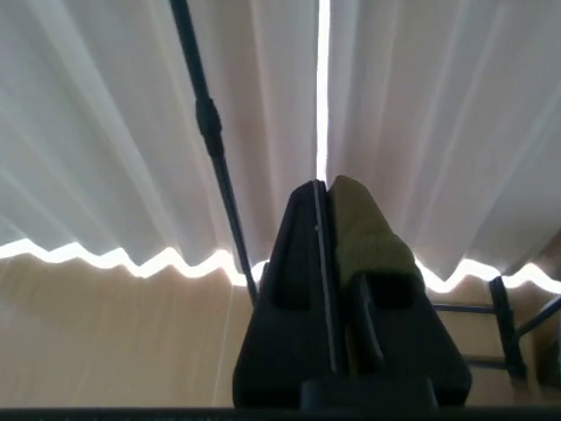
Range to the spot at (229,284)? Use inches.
About 50.1in from the camera.
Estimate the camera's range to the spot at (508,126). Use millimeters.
Maybe 690mm.
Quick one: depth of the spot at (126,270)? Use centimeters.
It's 133.3cm away.
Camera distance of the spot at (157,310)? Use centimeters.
I'd estimate 124.5cm.
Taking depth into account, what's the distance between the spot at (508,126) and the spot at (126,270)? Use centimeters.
Estimated: 119.6cm.
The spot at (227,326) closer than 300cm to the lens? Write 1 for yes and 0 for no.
1
